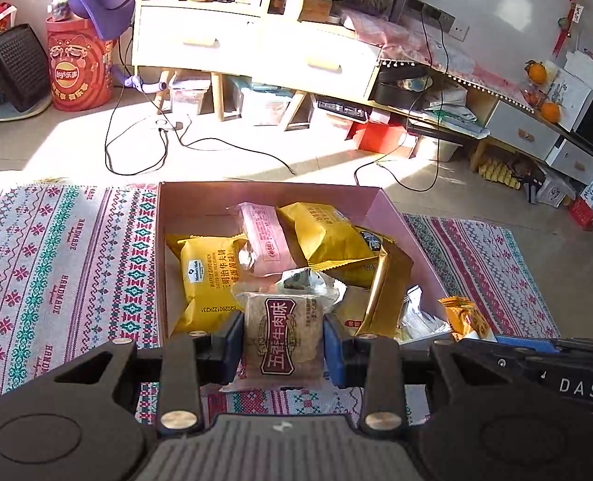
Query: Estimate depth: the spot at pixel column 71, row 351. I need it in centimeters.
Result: 22.0 cm.
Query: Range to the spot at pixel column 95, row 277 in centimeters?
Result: 27.3 cm.
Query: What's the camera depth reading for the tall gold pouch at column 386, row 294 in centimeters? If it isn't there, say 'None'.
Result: 28.7 cm.
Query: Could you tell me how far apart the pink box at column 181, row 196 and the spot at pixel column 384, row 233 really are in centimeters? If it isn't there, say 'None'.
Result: 23.0 cm.
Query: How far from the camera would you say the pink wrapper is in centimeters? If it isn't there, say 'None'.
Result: 31.7 cm.
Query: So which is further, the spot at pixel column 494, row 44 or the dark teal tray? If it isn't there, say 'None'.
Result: None
